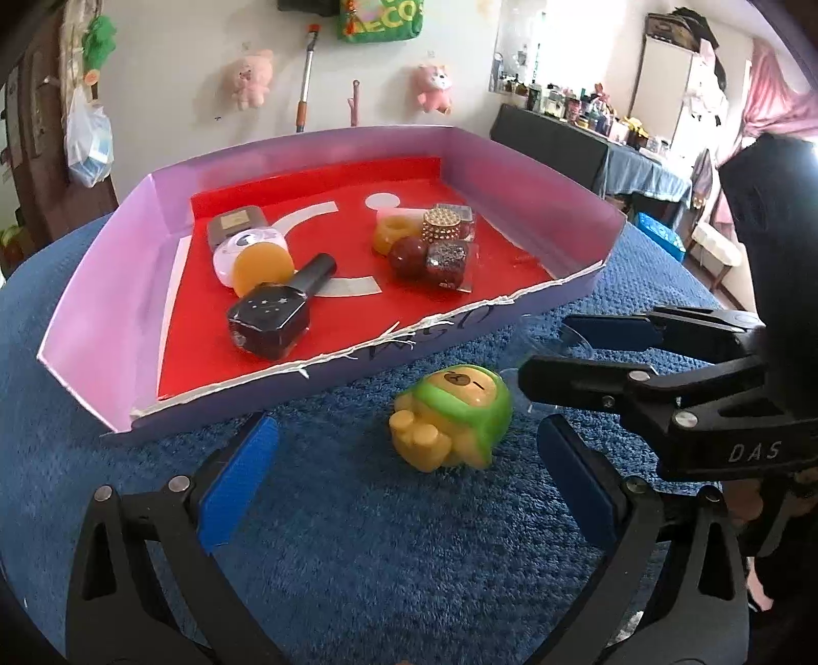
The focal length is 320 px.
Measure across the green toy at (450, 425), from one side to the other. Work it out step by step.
Actual size ≈ 3.6 cm
Edge pixels: (448, 367), (453, 465)
Apparent size = √((453 - 448)² + (465 - 367)²) = 98 px
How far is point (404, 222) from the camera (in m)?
0.22
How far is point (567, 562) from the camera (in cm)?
8.9
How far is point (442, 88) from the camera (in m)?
1.04
